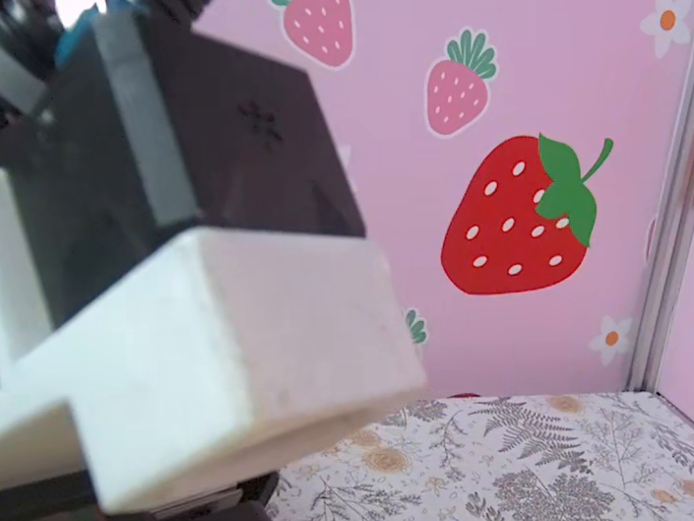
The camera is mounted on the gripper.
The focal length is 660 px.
what is distance between the surface at (209, 217) and the surface at (491, 135)
Answer: 66.7 cm
What's the straight distance from the surface at (523, 125) over to the surface at (64, 317)?
Answer: 67.8 cm
Figure out whether the surface at (675, 279) or the surface at (64, 317) is nearer the camera.
Answer: the surface at (64, 317)
How far away from the viewer does the surface at (209, 217) sit?
Answer: 7.3 cm
Camera-to-surface at (684, 447) range?
Answer: 61.2 cm
How far does the surface at (491, 135) lie from the point of view of this shot?
Answer: 70.7 cm
what depth is the surface at (150, 133) at
Answer: 7.6 cm
Say how far the surface at (150, 133) is from the surface at (684, 447).
Answer: 67.6 cm
